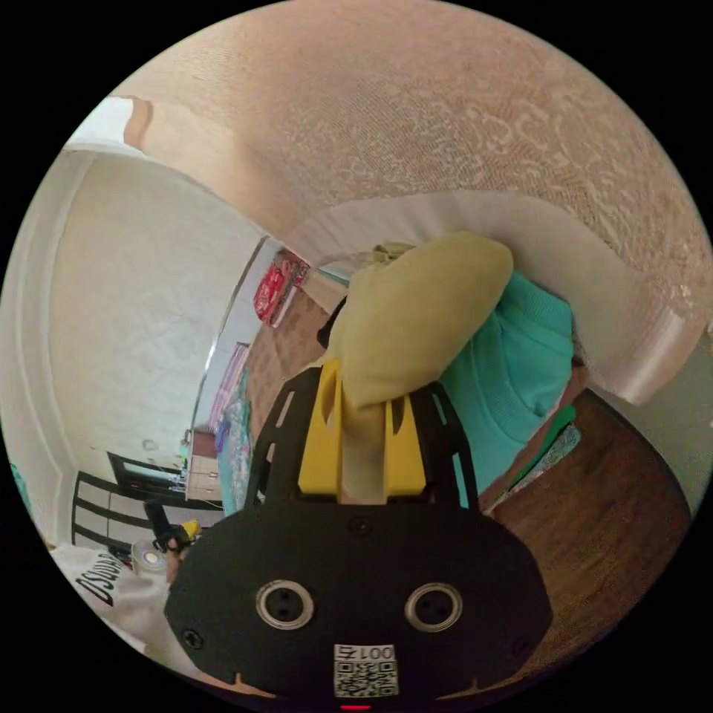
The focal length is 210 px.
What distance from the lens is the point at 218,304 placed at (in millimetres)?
1790

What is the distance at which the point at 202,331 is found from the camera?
1.835m

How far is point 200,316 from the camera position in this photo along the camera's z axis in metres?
1.751

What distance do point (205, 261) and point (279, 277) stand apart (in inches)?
36.27

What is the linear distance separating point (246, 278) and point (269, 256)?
0.311 m

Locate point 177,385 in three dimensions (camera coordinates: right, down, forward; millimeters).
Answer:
(-2172, 259, 1939)

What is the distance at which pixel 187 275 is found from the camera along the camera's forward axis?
4.848ft

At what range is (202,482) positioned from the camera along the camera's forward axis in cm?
223.6

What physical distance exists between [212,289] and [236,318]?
0.408 metres

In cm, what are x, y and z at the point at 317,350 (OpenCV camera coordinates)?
(-19.5, -6.1, 95.6)

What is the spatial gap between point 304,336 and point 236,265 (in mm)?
1300

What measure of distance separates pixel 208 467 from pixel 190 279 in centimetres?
230.3

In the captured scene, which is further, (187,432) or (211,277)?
(187,432)

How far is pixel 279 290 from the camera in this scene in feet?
4.655

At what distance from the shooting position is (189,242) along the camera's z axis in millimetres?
1331

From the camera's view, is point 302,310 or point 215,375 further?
point 215,375

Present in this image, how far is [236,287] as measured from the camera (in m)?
1.801

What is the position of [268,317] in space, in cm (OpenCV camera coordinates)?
(-69.9, -35.1, 149.8)

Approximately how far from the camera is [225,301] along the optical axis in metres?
1.813

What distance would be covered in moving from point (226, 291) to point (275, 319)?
79.8 centimetres
